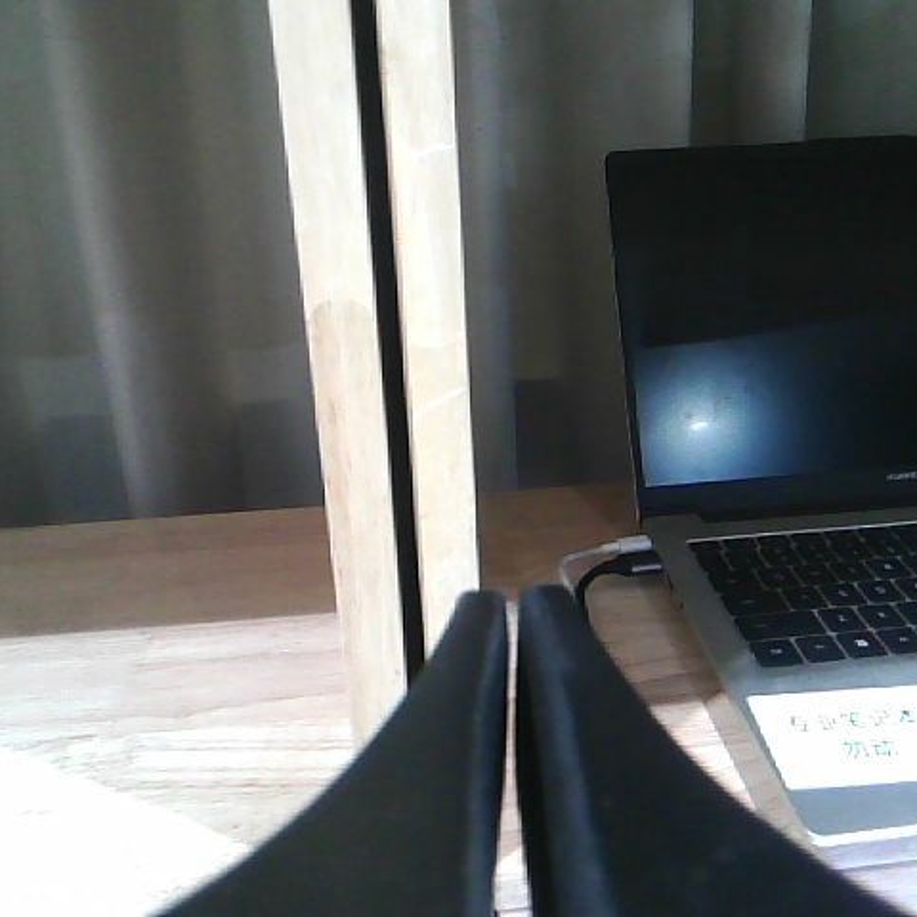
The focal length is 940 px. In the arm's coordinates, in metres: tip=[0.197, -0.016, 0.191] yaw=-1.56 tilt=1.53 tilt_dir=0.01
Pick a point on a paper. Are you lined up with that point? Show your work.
Paper: at (862, 736)
Spot straight below the gripper: below the image
Offset right in the image ~ 0.133 m
Offset up in the image ~ 0.179 m
Image right, in the arm's axes = (cos(yaw), sin(yaw)) = (cos(-1.56), sin(-1.56)) = (0.011, -1.000)
Image up, in the arm's axes = (-sin(yaw), cos(yaw)) = (1.000, 0.011)
Move = offset right * image right + offset up * image up = 0.133 * (0.011, -1.000) + 0.179 * (1.000, 0.011) = (0.180, -0.131) m
New position = tip + move = (0.197, -0.016) + (0.180, -0.131) = (0.377, -0.147) m
Length of the move = sqrt(0.180**2 + (-0.131)**2) = 0.223 m
Lined up (within 0.02 m)? 0.223 >= 0.02, so no
